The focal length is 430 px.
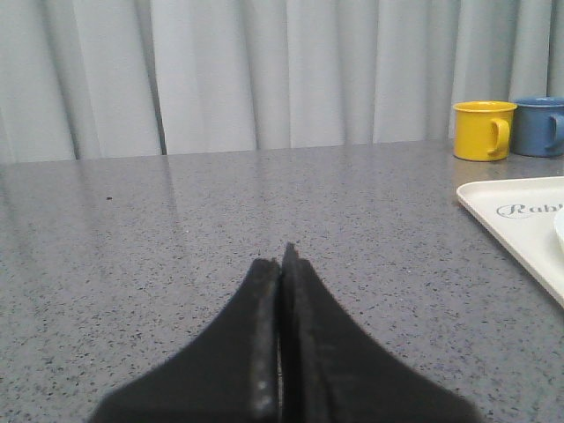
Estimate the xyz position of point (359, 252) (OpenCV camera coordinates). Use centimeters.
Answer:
(6.3, 4.9, 35.3)

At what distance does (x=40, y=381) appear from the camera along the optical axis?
23.9 cm

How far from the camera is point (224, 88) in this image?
680 mm

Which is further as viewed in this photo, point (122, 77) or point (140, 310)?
point (122, 77)

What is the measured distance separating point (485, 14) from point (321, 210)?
0.419m

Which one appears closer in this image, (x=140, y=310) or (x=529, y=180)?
(x=140, y=310)

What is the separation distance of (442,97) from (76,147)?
2.003 ft

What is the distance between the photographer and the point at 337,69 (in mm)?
671

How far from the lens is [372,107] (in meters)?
0.695

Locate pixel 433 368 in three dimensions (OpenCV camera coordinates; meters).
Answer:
(0.078, 0.092, 0.226)

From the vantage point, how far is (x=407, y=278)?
0.310m

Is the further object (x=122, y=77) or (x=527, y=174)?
(x=122, y=77)

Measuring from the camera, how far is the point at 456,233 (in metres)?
0.374

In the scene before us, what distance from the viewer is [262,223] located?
42.6cm

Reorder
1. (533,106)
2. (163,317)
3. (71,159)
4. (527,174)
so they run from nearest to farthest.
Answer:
(163,317)
(527,174)
(533,106)
(71,159)

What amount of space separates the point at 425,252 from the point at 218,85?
451 millimetres

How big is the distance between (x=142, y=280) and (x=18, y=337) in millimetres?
86

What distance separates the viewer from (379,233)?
0.384 metres

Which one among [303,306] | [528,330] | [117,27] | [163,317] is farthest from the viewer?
[117,27]

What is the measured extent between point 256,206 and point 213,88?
0.284 meters

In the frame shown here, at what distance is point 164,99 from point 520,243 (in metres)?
0.542

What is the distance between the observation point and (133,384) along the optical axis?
0.201ft

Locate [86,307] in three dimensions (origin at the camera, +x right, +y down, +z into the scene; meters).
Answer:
(-0.137, 0.081, 0.305)
